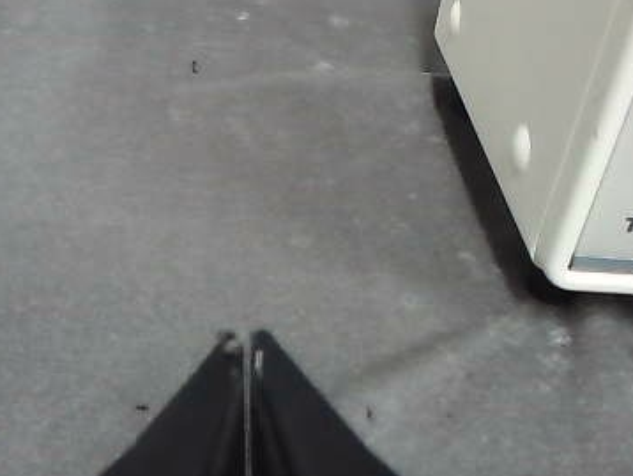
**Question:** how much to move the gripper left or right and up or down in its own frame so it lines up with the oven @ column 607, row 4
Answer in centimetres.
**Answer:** Aligning the claw with the oven @ column 607, row 4 in the end effector's frame takes 10.5 cm right and 3.1 cm up.

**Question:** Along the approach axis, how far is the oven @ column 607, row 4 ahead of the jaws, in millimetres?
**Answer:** Looks like 135 mm.

